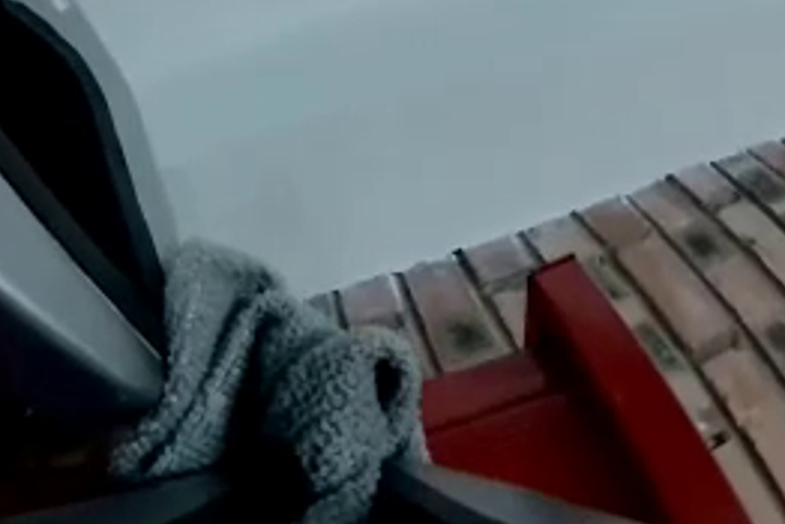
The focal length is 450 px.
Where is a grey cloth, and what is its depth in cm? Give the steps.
Position in the image: (274, 393)
Opposite edges: (169, 361), (412, 457)
Size in the image = √((412 − 169)² + (457 − 361)²) = 261 px
True size ≈ 5.2 cm
Depth = focal length × true size ÷ size in the image = 450 × 5.2 ÷ 261 = 9.0 cm
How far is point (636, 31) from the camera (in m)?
0.346
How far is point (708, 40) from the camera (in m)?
0.357
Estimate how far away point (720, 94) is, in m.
0.369
